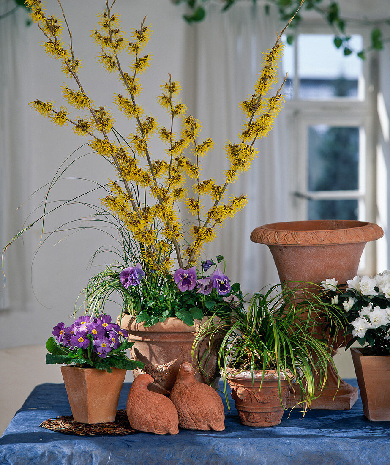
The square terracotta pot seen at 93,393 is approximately twelve centimetres in width.
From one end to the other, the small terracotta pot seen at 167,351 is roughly twenty-four centimetres.
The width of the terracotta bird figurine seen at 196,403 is eight centimetres.
